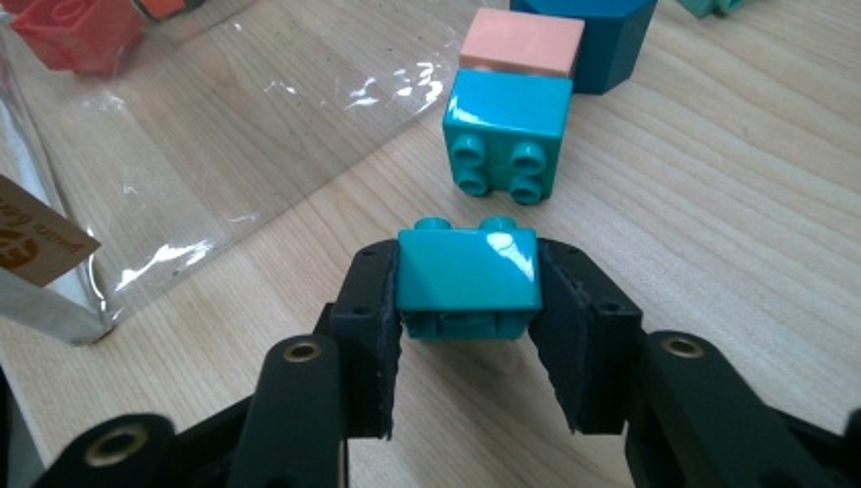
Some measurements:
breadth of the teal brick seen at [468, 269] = 2.7 cm
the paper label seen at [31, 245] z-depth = 11.5 cm
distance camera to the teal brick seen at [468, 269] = 8.6 cm
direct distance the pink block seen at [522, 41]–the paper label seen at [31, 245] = 14.2 cm
